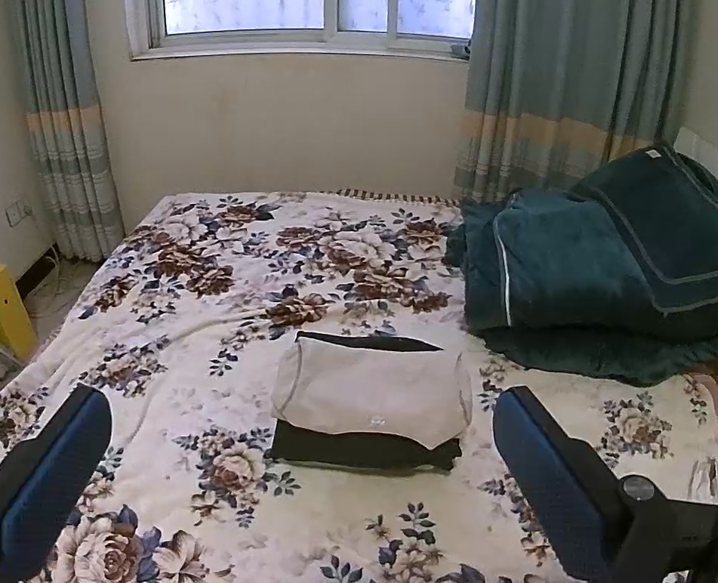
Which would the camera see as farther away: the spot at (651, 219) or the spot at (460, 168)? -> That would be the spot at (460, 168).
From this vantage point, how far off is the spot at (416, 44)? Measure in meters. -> I'd estimate 1.59 metres.
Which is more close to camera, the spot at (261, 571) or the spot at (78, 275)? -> Going with the spot at (261, 571).
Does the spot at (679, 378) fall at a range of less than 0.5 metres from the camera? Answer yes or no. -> no
